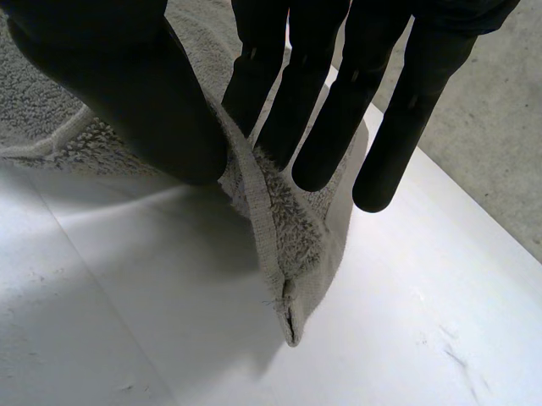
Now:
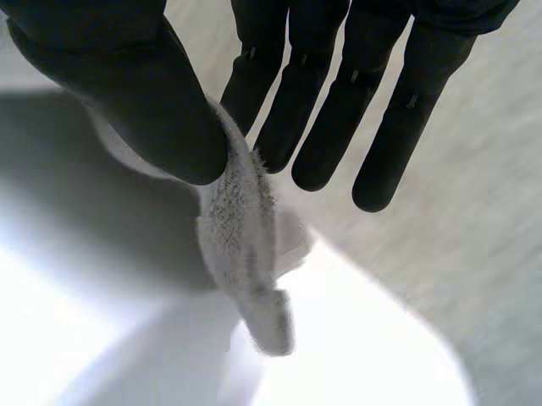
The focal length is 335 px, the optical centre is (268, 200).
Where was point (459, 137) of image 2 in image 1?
out of view
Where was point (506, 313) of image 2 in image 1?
out of view
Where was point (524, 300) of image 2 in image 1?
out of view
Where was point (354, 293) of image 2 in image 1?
[509, 247]
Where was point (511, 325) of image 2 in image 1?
out of view
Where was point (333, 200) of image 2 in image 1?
[495, 140]
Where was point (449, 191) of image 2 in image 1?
out of view
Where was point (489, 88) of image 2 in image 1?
out of view
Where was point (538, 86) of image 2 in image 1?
out of view
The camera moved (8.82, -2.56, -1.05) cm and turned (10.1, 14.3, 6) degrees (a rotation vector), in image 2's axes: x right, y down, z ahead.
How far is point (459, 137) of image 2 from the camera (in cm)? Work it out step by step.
Match in image 1: out of view, so can't triangulate
Depth ≈ 50.6 cm
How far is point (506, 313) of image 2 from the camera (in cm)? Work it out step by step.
Match in image 1: out of view, so can't triangulate
Depth ≈ 54.7 cm
